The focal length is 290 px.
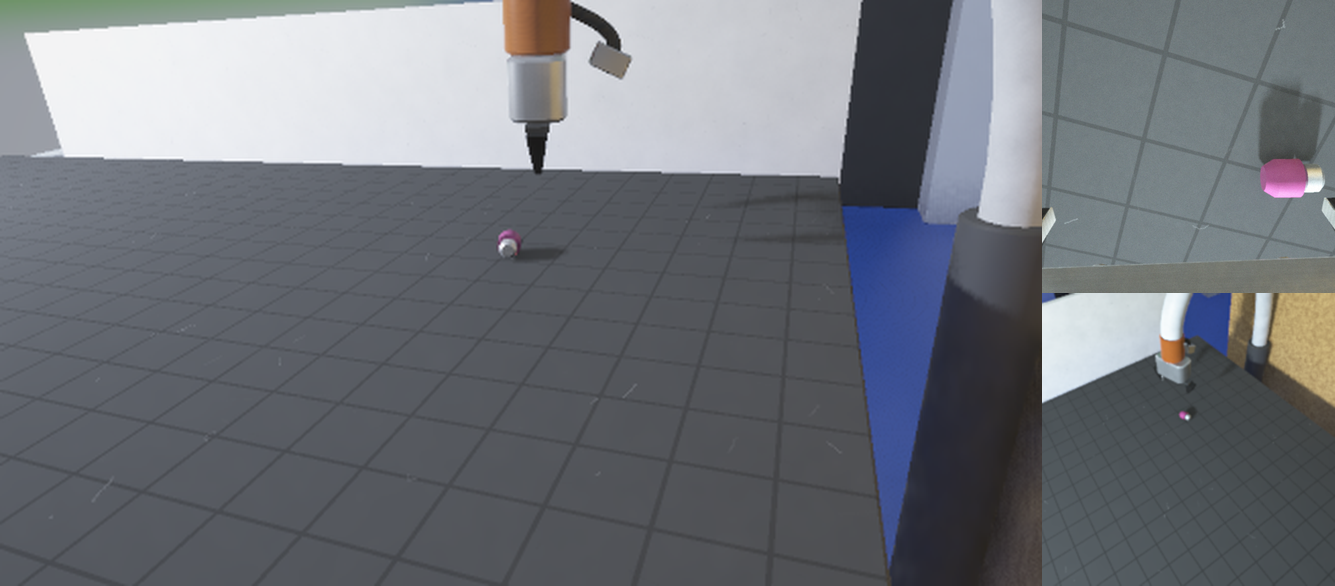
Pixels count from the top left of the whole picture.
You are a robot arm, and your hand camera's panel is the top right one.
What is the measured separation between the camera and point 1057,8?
5.94 inches

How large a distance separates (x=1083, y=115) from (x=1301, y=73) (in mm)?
132

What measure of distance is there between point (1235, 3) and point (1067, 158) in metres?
0.139

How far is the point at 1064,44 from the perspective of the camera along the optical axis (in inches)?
6.26

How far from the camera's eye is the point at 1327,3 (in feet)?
0.488

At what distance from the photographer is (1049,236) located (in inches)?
8.74

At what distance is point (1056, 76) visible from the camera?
167 mm

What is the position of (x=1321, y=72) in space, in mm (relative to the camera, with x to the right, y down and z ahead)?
(77, -42, 165)

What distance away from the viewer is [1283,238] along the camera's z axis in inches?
8.71

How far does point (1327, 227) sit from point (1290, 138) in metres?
0.084

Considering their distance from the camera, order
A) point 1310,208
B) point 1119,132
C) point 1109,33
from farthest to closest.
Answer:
point 1310,208 → point 1119,132 → point 1109,33

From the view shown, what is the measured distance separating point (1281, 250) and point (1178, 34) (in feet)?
0.584

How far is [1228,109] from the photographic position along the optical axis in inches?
6.89

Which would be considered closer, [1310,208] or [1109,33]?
[1109,33]

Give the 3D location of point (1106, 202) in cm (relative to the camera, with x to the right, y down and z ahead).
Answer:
(-5.9, 4.0, 20.7)

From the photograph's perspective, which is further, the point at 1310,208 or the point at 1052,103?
the point at 1310,208

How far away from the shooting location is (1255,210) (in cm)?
20.9
